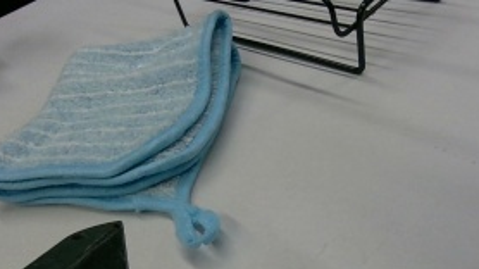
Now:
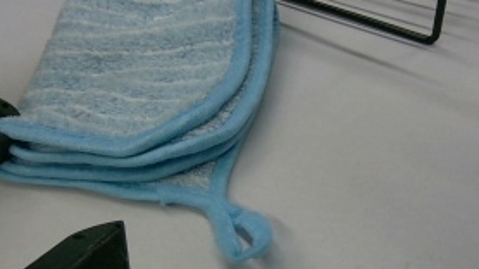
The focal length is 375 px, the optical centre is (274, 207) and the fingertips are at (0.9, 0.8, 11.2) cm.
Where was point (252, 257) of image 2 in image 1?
[203, 243]
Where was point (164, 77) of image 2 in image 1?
[140, 110]
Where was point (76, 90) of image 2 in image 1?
[70, 122]
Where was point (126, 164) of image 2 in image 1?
[109, 183]
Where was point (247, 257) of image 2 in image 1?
[199, 243]
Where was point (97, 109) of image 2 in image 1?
[86, 139]
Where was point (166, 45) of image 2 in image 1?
[142, 85]
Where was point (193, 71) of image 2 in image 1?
[163, 104]
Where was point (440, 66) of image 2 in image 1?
[366, 91]
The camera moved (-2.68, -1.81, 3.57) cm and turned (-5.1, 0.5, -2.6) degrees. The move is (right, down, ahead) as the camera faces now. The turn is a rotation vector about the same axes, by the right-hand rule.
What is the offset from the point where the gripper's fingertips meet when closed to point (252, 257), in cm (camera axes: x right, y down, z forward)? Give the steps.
In image 1: (203, 243)
Lens distortion: small
Without the rotation = (203, 243) rotated by (5.1, -0.5, 2.6) degrees = (199, 206)
Parallax in x = 199 - 252 = -53 px
Pixels from centre = 199 - 274 = -75 px
Depth = (focal length × move right - pixels from centre × move ahead) / parallax = (375 × (-2.68) - (-75) × 3.57) / (-53) = (-1005 - (-267.75)) / (-53) = -737.25 / (-53) = 13.9 cm
Right of the camera = (x - centre x) × depth / focal length = (252 - 274) × 13.9 / 375 = -0.8 cm
Down from the camera = (y - centre y) × depth / focal length = (257 - 207) × 13.9 / 375 = 1.9 cm
Offset = (right, down, depth) - fingertips = (-0.8, 1.9, 13.9) - (0.9, 0.8, 11.2) = (-1.7, 1.1, 2.7) cm
Between the fingers? no
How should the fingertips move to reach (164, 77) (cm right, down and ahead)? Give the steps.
In image 1: (140, 110)
Lens distortion: small
Without the rotation = (140, 110) rotated by (5.1, -0.5, 2.6) degrees = (138, 67)
Parallax in x = 138 - 164 = -26 px
Pixels from centre = 138 - 274 = -136 px
Depth = (focal length × move right - pixels from centre × move ahead) / parallax = (375 × (-2.68) - (-136) × 3.57) / (-26) = (-1005 - (-485.52)) / (-26) = -519.48 / (-26) = 20.0 cm
Right of the camera = (x - centre x) × depth / focal length = (164 - 274) × 20.0 / 375 = -5.9 cm
Down from the camera = (y - centre y) × depth / focal length = (77 - 207) × 20.0 / 375 = -6.9 cm
Offset = (right, down, depth) - fingertips = (-5.9, -6.9, 20.0) - (0.9, 0.8, 11.2) = (-6.8, -7.7, 8.8) cm
Between the fingers? no
